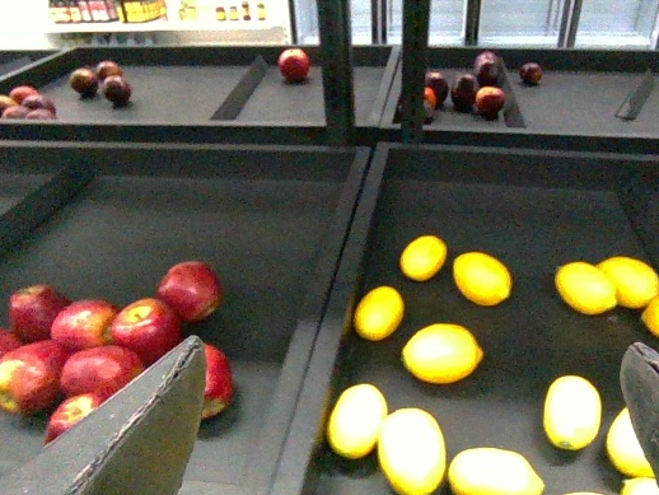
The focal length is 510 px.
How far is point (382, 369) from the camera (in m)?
0.61
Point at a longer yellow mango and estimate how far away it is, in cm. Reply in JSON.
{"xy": [495, 482], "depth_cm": 44.6}
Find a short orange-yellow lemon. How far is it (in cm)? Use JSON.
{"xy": [482, 279], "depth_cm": 69.3}
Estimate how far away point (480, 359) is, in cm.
61.4
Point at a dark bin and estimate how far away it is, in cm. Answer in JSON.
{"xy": [347, 253], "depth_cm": 67.7}
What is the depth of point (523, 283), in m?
0.75
